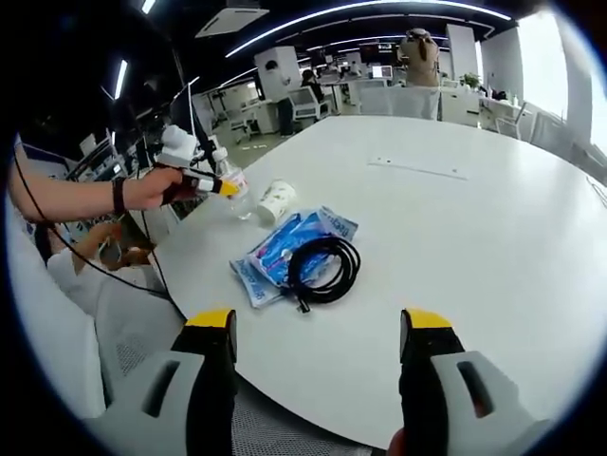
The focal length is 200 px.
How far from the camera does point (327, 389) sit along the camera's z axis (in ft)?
0.577

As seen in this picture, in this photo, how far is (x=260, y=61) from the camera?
12.976 feet

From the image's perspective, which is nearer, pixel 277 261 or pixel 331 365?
pixel 331 365

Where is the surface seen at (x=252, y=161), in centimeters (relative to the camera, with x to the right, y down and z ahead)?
(-96.3, -97.6, 303.9)

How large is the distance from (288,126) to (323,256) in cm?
362.3

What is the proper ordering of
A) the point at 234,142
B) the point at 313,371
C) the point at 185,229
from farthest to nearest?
1. the point at 234,142
2. the point at 185,229
3. the point at 313,371

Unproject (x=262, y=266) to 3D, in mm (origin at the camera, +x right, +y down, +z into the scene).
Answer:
(-76, 67, 292)

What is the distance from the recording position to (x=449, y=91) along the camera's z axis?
6.350ft

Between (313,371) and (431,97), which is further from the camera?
(431,97)

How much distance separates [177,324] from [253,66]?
20.188 ft

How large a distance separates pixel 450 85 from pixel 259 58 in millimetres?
4722

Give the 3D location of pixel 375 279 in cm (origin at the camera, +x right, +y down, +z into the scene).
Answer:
(9.3, 8.5, 28.0)

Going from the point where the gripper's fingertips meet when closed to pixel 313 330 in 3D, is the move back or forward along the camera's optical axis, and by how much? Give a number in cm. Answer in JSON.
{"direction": "forward", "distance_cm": 11.4}

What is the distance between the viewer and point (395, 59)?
2.238 m

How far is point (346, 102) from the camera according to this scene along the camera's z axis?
16.474 feet

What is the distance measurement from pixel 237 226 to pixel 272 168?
0.958ft

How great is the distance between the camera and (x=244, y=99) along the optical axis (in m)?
4.526

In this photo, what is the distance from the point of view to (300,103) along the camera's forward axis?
2.753 m

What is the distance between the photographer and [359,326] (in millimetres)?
232

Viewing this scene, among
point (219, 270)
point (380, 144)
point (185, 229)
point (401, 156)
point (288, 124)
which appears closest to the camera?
point (219, 270)

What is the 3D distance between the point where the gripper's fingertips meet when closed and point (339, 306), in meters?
0.150

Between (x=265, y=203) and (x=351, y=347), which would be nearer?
(x=351, y=347)

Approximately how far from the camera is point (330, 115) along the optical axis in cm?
300.1

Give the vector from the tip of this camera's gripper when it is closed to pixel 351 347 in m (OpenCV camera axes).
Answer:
(0.038, 0.101, 0.085)

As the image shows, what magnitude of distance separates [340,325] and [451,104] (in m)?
3.290

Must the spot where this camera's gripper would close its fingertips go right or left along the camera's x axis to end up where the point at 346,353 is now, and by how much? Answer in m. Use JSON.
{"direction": "right", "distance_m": 0.031}

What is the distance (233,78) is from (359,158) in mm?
5801
